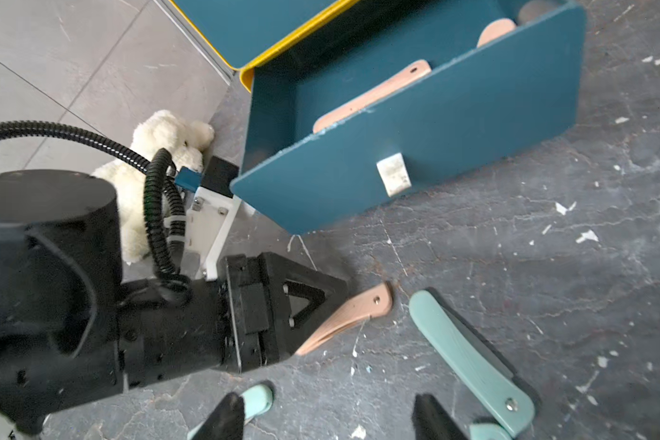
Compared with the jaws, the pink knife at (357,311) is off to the right.
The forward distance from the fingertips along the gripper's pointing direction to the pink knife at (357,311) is 6 inches.
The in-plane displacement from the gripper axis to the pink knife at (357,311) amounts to 1 inch right and 4 inches down.
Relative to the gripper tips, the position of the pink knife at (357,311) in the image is higher.
